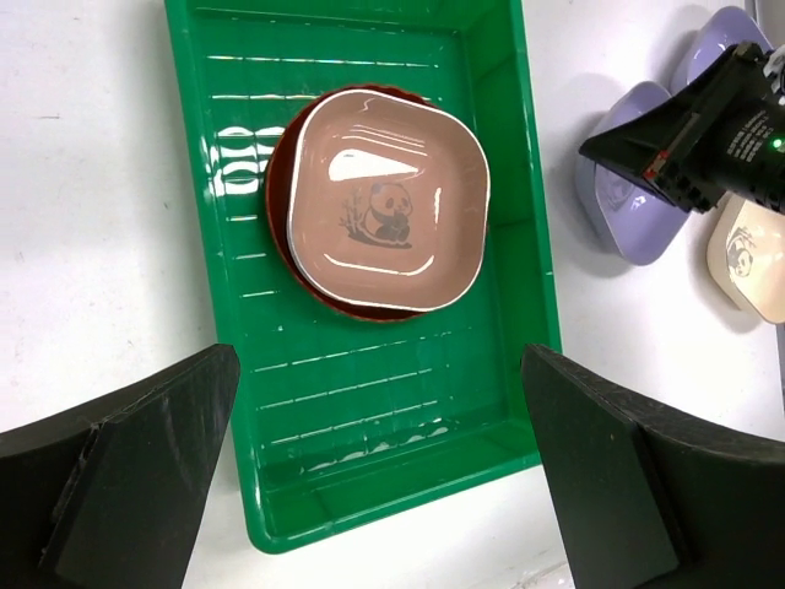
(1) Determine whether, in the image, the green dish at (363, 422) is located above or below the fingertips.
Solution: Below
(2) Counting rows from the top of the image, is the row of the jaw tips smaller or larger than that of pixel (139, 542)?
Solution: Smaller
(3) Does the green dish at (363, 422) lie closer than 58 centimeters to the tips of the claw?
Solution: Yes
